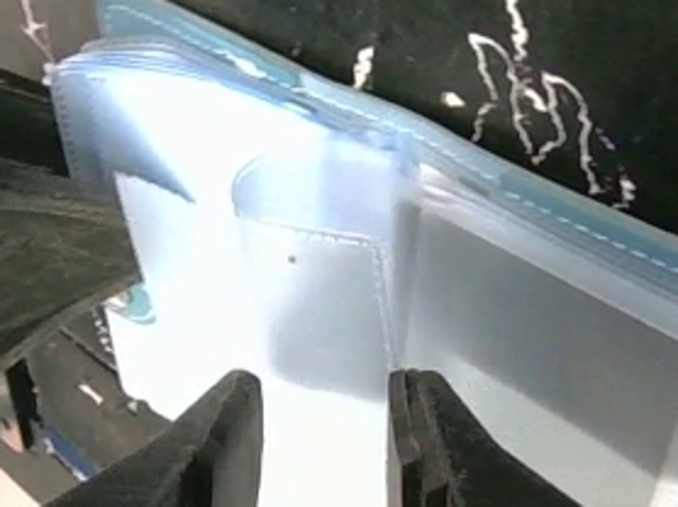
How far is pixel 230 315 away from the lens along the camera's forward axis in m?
0.187

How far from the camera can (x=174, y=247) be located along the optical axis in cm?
18.5

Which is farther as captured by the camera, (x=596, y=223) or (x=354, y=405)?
(x=354, y=405)

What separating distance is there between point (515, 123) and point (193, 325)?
0.271 ft

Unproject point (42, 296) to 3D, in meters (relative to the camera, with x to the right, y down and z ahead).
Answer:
(-0.056, 0.008, 0.183)

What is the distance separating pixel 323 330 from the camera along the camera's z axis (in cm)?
16.8

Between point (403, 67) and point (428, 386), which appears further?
point (403, 67)

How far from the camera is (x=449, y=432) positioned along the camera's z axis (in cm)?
11.0

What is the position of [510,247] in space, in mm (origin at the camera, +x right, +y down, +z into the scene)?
(26, -1, 145)

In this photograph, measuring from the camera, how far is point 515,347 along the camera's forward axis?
0.496ft

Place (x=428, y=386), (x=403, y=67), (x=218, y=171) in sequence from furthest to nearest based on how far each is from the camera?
(x=218, y=171), (x=403, y=67), (x=428, y=386)

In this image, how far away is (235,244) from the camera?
0.176 m

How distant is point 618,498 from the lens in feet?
0.489

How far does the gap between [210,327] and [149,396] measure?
1.71 inches

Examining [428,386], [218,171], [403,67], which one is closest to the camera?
[428,386]

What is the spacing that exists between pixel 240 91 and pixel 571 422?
0.079 meters

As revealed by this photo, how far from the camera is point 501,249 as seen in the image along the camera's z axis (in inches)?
5.76

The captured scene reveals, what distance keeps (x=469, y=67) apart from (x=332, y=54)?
2.8 cm

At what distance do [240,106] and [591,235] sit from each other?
0.065 metres

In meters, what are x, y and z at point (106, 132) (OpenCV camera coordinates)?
(-0.043, -0.022, 0.182)

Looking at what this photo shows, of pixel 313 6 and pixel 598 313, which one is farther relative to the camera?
pixel 313 6

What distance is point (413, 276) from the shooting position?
160 millimetres
